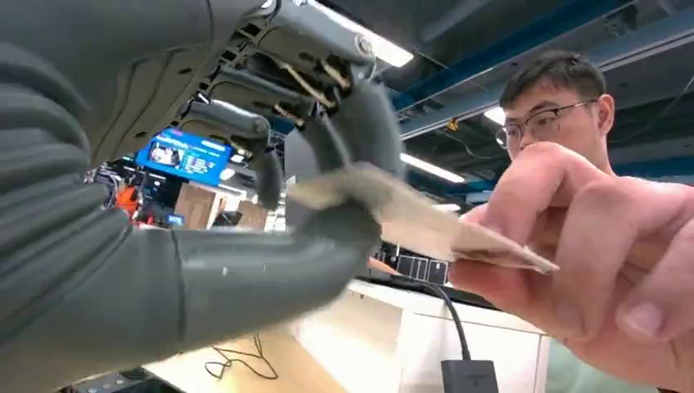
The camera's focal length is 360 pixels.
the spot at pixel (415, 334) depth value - 13.6 inches
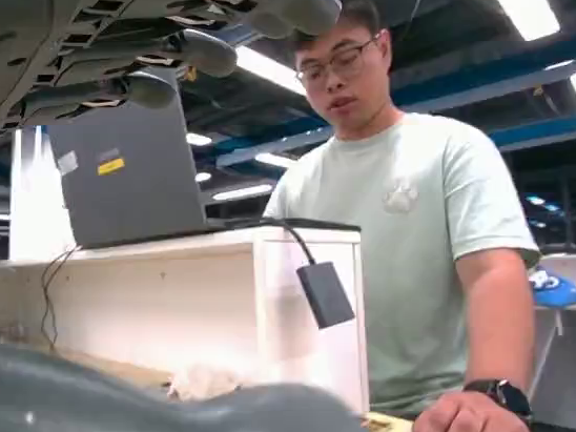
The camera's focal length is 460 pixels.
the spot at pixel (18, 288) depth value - 51.8 inches
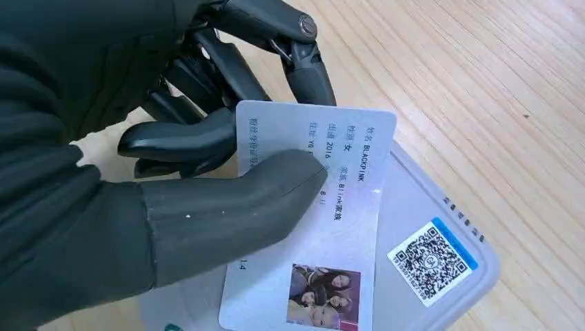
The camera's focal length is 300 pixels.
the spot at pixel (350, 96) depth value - 6.8 inches
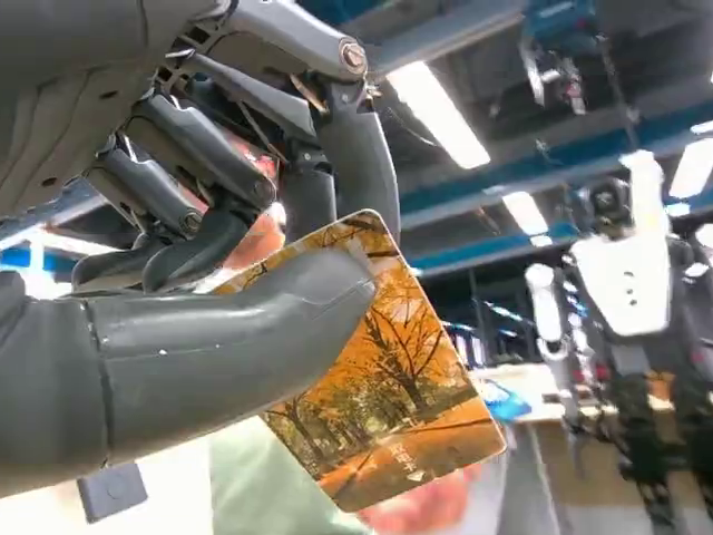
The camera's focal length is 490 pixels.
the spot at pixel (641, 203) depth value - 67.7 inches
